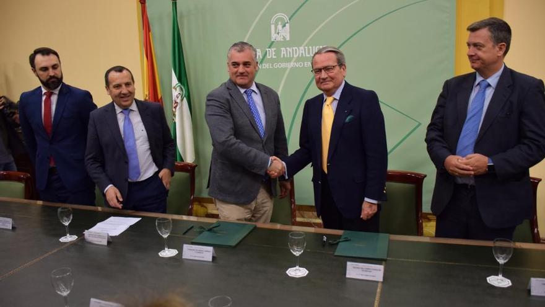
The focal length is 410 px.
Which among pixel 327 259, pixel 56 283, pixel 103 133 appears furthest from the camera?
pixel 103 133

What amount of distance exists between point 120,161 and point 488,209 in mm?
2048

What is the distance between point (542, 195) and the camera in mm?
3396

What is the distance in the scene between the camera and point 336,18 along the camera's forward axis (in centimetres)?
368

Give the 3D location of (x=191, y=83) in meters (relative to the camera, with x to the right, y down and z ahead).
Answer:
(-0.83, -0.72, 4.23)

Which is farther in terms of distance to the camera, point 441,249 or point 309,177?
point 309,177

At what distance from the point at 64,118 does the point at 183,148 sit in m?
1.33

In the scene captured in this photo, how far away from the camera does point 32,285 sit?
1538 mm

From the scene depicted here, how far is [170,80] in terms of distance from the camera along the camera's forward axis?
430 cm

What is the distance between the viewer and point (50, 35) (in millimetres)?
4844

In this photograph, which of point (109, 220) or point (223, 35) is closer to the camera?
point (109, 220)

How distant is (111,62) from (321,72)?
325 centimetres

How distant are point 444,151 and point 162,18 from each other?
3205 millimetres

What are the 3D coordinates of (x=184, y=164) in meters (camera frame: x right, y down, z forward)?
(-0.66, 0.08, 3.09)

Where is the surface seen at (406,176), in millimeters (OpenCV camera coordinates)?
(863, 147, 2658)

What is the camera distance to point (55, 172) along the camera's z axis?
2928 mm

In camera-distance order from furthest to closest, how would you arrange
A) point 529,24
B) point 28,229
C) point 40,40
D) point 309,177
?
point 40,40 → point 309,177 → point 529,24 → point 28,229

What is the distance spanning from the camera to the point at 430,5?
3398 millimetres

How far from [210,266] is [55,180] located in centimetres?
185

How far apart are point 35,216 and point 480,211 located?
239 centimetres

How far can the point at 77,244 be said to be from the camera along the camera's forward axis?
192cm

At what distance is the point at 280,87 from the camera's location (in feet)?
13.0

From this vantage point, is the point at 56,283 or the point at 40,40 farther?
the point at 40,40
